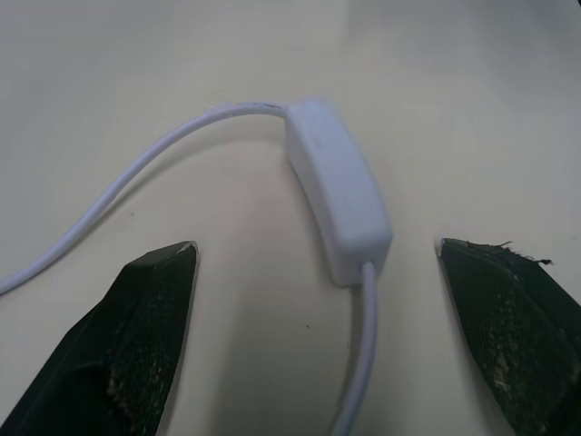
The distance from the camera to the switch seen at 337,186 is 93 millimetres.
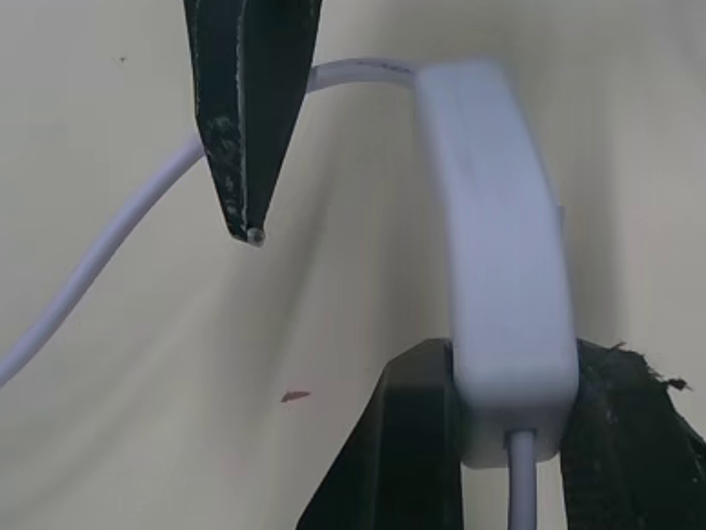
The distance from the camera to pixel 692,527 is 59 millimetres.
